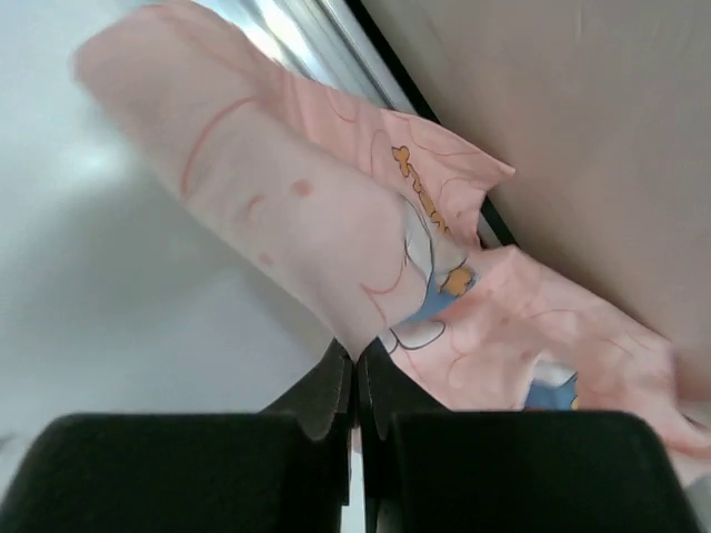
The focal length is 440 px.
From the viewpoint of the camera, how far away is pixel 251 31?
190 mm

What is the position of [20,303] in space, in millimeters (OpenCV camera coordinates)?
(-136, 14, 171)

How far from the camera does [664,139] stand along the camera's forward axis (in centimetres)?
14.6

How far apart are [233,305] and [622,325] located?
0.662 feet

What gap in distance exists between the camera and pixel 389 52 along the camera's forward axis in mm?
230

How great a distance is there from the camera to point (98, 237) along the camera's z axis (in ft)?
0.584

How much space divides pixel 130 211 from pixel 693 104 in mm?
204

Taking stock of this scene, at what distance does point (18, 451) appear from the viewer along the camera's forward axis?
0.182 metres

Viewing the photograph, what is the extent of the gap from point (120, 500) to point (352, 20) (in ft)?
0.751

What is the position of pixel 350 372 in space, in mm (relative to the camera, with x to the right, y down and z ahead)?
(-3, 24, 102)

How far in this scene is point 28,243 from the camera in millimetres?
168

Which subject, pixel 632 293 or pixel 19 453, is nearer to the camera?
pixel 19 453

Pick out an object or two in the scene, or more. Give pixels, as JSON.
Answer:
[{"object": "crumpled pillowcase", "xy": [322, 211]}]

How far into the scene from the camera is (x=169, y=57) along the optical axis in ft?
0.468

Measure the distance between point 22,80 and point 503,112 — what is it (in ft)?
0.638

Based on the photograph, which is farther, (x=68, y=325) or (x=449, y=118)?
(x=449, y=118)

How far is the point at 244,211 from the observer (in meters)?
0.149

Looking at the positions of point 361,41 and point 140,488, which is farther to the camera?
point 361,41
